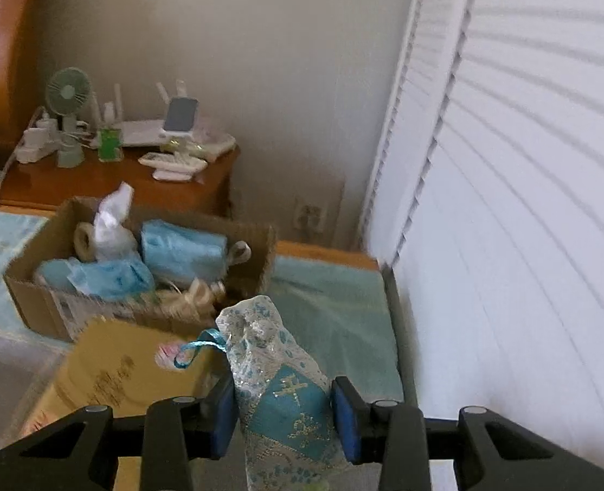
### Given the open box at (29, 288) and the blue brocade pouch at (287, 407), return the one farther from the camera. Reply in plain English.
Between the open box at (29, 288) and the blue brocade pouch at (287, 407), the more distant from the lens is the open box.

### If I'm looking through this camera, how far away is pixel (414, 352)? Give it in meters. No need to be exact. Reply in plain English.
Pixel (414, 352) appears at a camera distance of 0.37 m.

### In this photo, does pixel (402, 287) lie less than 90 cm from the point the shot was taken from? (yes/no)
yes

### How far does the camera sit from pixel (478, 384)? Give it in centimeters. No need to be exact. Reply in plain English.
The z-distance from the camera to pixel (478, 384) is 24 cm.

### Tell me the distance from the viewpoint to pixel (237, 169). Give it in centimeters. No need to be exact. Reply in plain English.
Along the camera's viewing axis, pixel (237, 169) is 101 cm out.

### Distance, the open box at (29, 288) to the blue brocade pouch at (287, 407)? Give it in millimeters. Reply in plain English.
Straight-line distance, the open box at (29, 288) to the blue brocade pouch at (287, 407): 275 mm.

